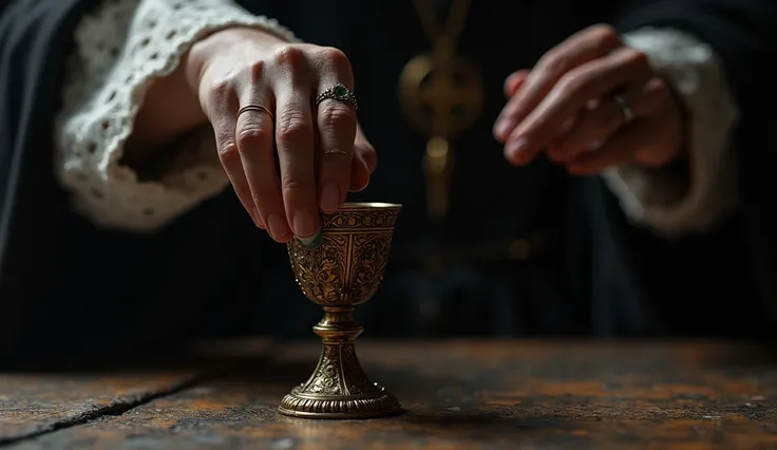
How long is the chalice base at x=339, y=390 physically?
6.9 centimetres
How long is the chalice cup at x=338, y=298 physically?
12.9 centimetres
